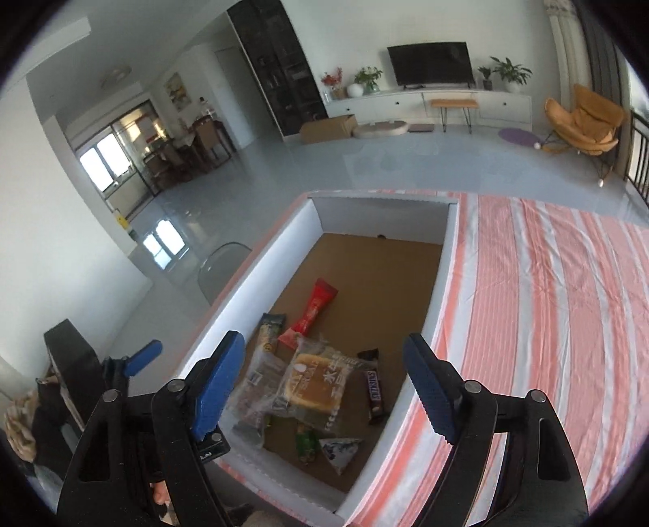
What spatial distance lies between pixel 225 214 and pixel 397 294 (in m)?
2.130

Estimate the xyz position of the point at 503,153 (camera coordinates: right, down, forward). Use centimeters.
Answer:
(144.9, -91.0, 144.3)

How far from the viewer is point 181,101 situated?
325.7 cm

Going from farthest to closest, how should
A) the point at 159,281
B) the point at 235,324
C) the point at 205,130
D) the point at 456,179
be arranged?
the point at 205,130 > the point at 159,281 > the point at 456,179 > the point at 235,324

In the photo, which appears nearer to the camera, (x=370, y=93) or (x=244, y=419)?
(x=244, y=419)

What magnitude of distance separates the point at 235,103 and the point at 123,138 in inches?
90.25

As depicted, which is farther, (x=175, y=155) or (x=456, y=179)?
(x=175, y=155)

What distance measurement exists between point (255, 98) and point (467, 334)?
467.4cm

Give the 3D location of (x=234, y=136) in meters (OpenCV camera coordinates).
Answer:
(-1.429, -2.170, 3.551)

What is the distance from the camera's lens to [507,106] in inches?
60.17

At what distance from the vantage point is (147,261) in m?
2.181

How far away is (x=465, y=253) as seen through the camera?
1.294 feet

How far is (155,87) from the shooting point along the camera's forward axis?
10.083 ft

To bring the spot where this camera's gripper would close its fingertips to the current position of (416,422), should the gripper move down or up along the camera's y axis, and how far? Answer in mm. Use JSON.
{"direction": "down", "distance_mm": 153}

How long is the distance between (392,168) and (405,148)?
0.372 meters

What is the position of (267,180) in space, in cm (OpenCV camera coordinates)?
(-54.4, -89.1, 238.7)

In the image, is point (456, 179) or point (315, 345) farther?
point (456, 179)

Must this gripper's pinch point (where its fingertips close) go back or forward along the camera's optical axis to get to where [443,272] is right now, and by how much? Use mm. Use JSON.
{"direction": "forward", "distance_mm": 143}

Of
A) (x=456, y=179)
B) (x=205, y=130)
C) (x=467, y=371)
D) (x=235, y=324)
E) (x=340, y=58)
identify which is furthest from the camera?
(x=205, y=130)

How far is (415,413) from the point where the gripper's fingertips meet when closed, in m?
0.225

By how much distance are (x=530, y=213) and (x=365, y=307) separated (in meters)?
0.428

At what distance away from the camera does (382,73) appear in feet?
6.812

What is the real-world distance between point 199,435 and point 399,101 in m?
2.878

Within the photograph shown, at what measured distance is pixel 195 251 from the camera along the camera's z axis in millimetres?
1919

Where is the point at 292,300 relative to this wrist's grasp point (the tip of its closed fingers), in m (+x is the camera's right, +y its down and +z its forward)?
(-0.053, 0.022, 0.319)

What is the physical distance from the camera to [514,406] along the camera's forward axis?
0.061 meters

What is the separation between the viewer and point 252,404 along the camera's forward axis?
11.96 inches
